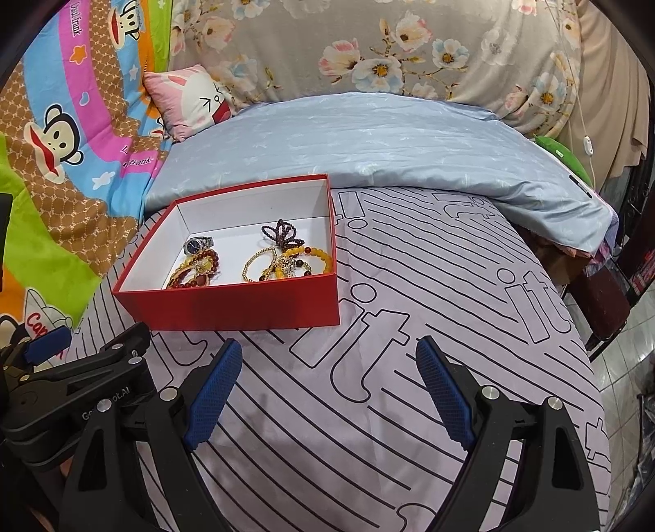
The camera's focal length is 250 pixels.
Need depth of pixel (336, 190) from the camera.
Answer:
40.2 centimetres
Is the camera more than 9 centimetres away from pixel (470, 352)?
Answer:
yes
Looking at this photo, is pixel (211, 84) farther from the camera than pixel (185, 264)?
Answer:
yes
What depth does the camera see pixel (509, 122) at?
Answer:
79.1 centimetres
